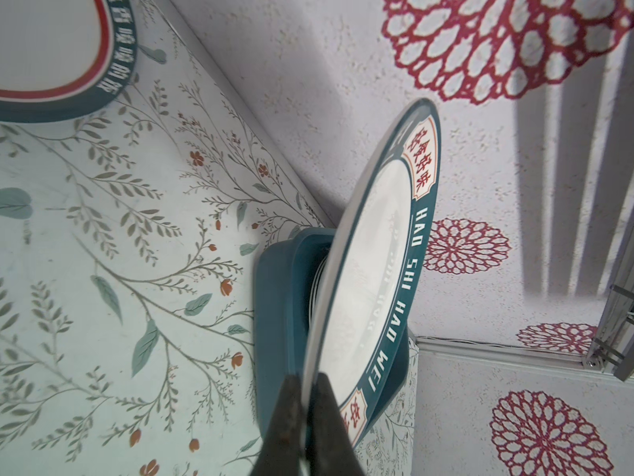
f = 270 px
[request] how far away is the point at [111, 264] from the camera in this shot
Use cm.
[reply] about 19.7 centimetres
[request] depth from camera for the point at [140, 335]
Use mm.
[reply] about 210 millimetres
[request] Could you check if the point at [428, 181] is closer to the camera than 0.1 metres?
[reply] no
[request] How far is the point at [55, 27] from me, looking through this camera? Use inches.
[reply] about 6.9 inches
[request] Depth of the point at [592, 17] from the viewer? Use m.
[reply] about 0.221 metres
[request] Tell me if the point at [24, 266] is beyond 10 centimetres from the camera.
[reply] yes
